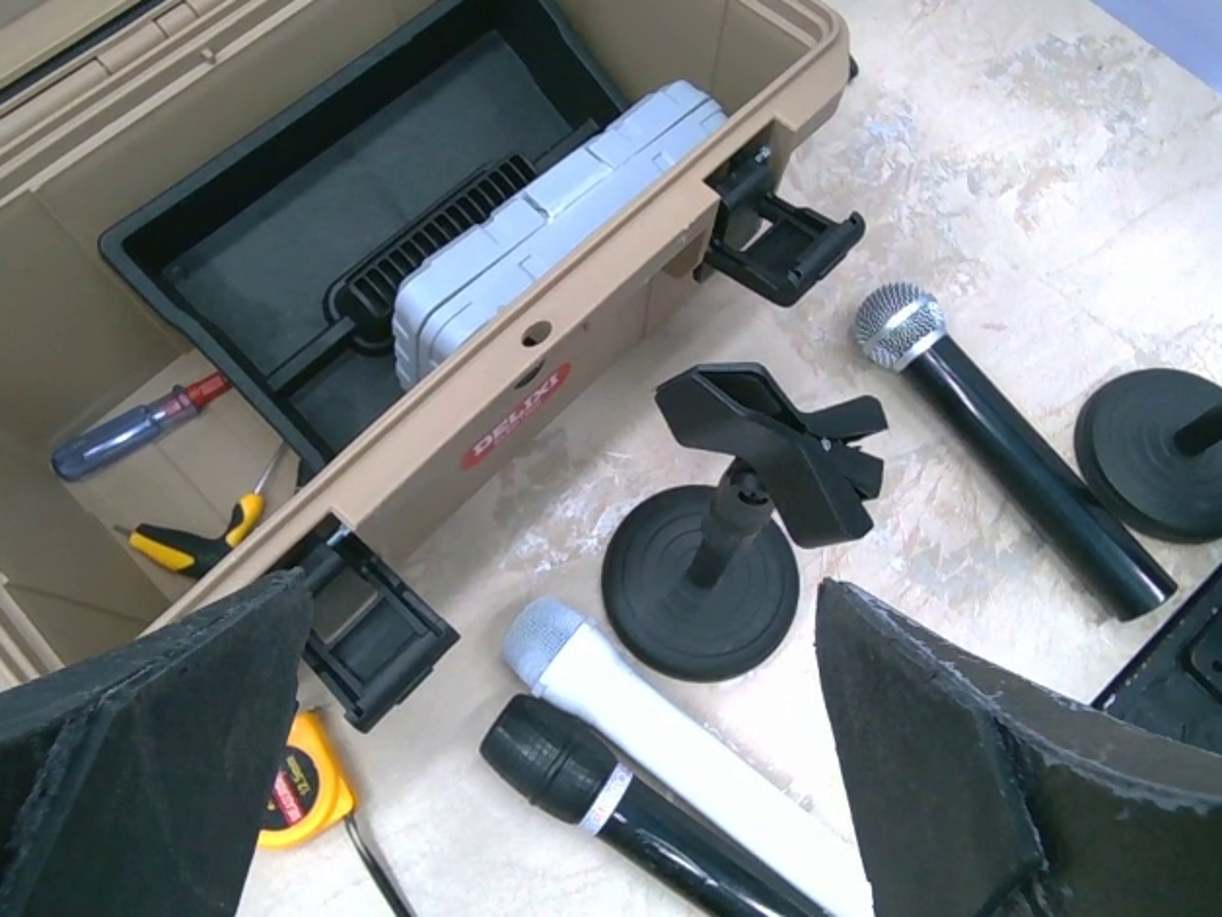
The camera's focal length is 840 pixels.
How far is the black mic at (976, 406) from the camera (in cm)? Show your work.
Physical size ≈ 22.9 cm
Edges: (871, 297), (1164, 601)
Size in pixels = sqrt((1164 - 871)^2 + (601 - 297)^2) = 422 px
Distance from the camera = focal length * physical size / size in pixels = 840 * 22.9 / 422 = 45.6 cm
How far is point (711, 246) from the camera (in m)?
0.401
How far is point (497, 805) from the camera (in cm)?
43.3
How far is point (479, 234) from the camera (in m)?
0.372
